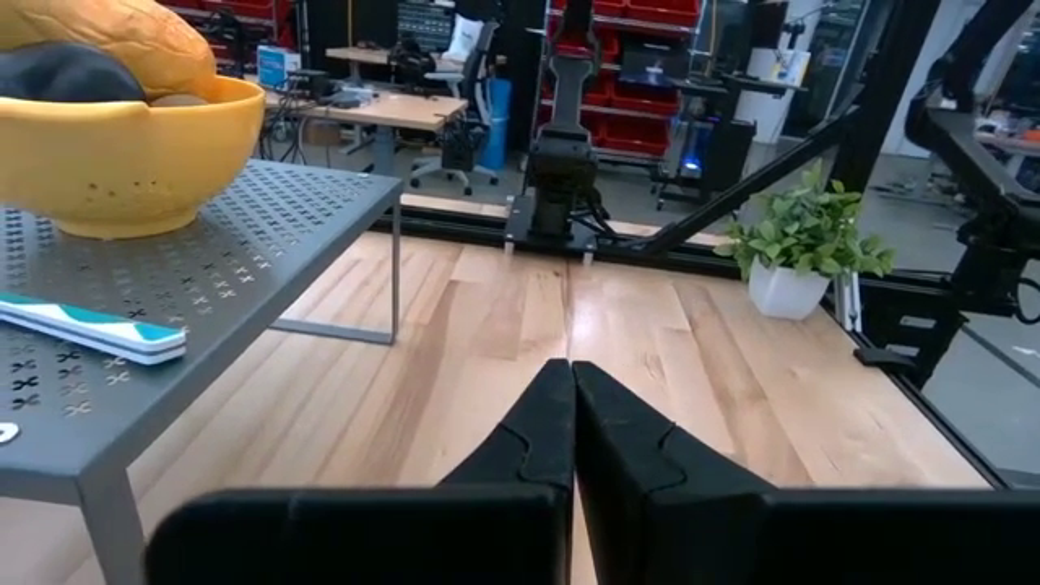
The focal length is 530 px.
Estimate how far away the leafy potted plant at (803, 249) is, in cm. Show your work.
Physical size ≈ 12.4 cm
Edges: (771, 194), (826, 288)
Size in pixels = sqrt((826 - 771)^2 + (288 - 194)^2) = 109 px
Distance = focal length * physical size / size in pixels = 530 * 12.4 / 109 = 60.3 cm
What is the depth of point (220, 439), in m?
0.357
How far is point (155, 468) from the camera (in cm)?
32.8
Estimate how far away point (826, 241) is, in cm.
55.7
